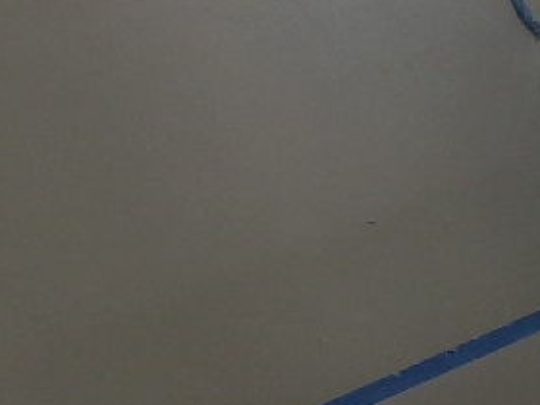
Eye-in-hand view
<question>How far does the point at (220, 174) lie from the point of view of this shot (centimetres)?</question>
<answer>I'd say 48.0 centimetres.</answer>
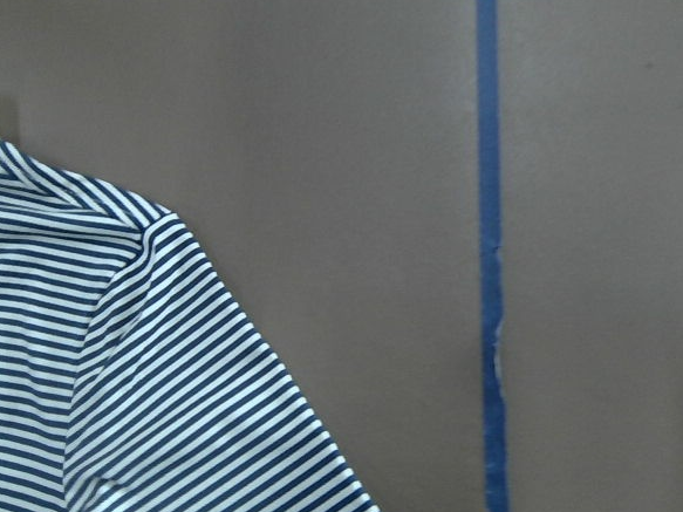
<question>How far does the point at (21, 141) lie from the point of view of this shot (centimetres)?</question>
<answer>I'd say 30.1 centimetres.</answer>
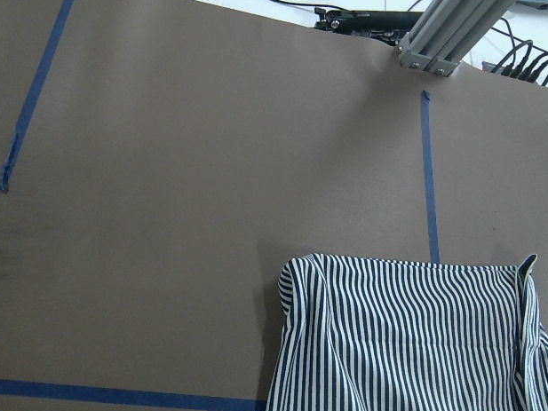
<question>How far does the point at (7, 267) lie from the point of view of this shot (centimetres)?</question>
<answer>I'd say 32.1 centimetres.</answer>
